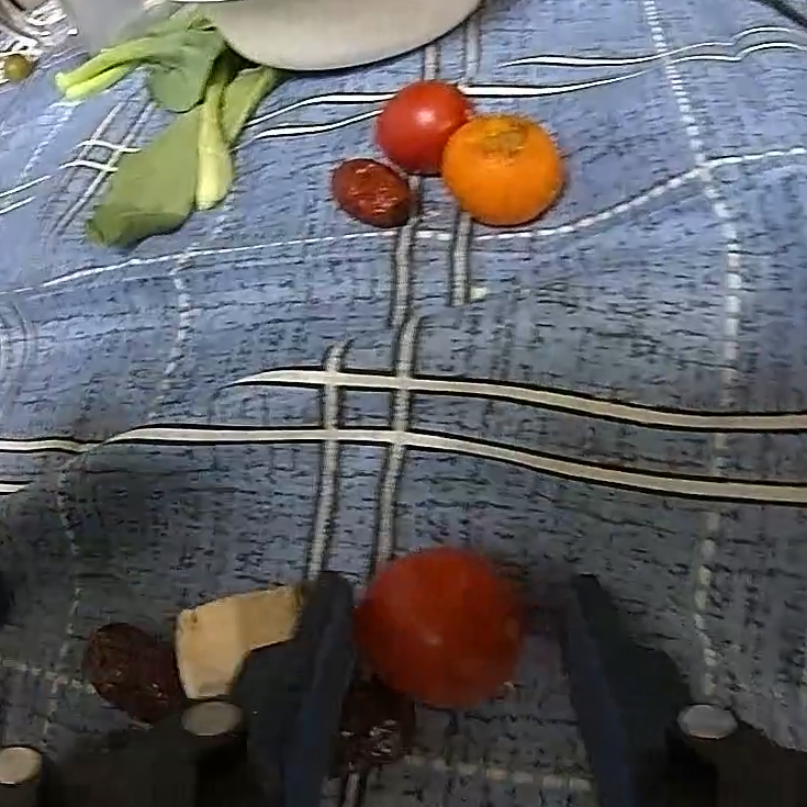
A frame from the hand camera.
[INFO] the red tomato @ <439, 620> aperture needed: 3.0 centimeters.
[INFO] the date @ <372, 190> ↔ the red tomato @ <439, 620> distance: 12.7 centimeters.
